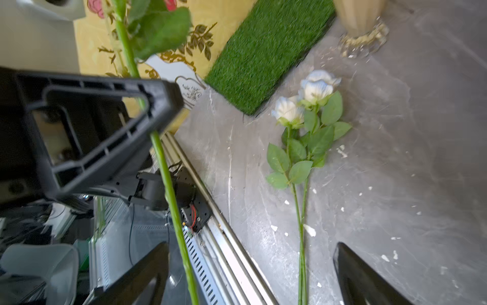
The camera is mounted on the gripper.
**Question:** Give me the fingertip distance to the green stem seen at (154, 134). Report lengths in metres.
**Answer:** 0.085 metres in a straight line.

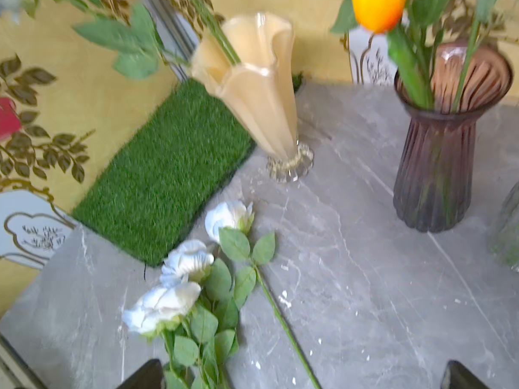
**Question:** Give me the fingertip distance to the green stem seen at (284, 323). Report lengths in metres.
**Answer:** 0.319 metres in a straight line.

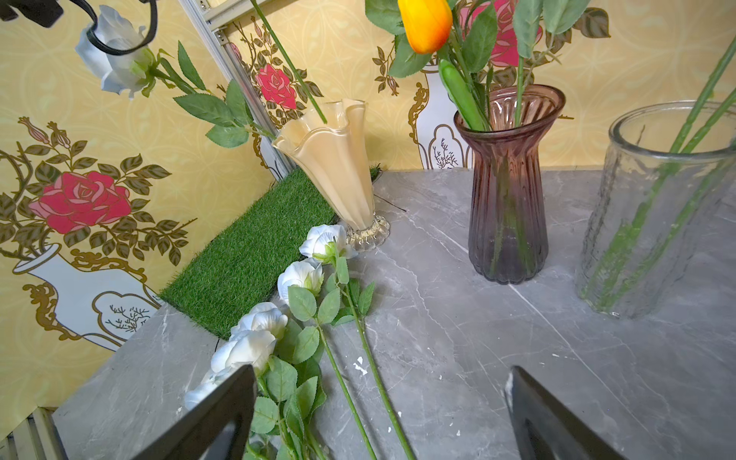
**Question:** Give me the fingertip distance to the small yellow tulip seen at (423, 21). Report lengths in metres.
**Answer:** 0.209 metres in a straight line.

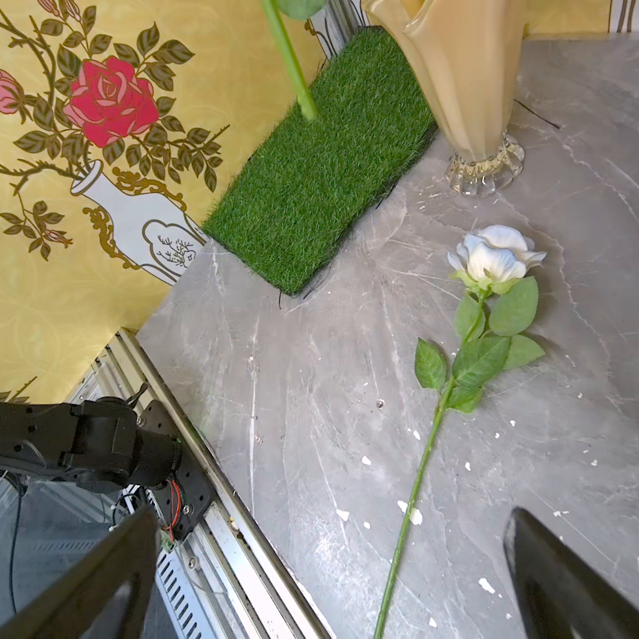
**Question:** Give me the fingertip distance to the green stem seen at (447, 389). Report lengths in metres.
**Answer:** 0.294 metres in a straight line.

